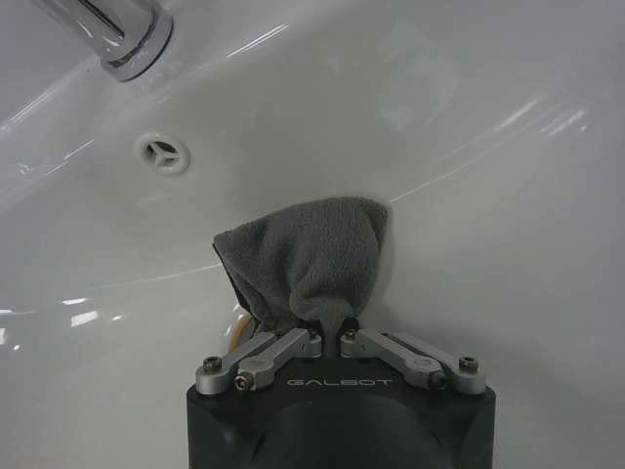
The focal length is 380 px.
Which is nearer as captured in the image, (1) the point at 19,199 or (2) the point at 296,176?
(2) the point at 296,176

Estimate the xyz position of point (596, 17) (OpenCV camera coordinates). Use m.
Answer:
(0.110, -0.084, 0.144)

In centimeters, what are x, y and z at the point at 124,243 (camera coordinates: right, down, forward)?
(-12.9, 0.4, 26.9)

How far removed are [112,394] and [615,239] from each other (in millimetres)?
320

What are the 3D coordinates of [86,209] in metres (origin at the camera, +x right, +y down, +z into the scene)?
(-0.147, -0.019, 0.252)

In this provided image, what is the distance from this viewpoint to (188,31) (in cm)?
19.2

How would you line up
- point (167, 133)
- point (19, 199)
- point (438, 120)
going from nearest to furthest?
point (438, 120)
point (167, 133)
point (19, 199)

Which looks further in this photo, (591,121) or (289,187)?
(289,187)

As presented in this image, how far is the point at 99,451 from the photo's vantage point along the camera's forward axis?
278 millimetres

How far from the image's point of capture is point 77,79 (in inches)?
9.44

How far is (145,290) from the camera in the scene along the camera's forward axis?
0.28 metres

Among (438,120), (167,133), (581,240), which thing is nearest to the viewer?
(581,240)

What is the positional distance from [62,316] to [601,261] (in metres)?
0.34

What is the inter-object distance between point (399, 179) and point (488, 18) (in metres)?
0.08

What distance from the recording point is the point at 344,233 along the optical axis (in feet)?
0.61

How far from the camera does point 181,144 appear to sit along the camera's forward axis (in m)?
0.21

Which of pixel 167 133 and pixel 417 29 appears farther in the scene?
pixel 167 133

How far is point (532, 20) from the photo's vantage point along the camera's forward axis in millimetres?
146

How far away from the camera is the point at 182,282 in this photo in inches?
10.84

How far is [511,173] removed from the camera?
0.17 meters

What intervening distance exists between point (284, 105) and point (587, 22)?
0.423 ft

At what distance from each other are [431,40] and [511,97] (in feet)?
0.14

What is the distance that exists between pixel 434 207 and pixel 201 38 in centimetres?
14.2
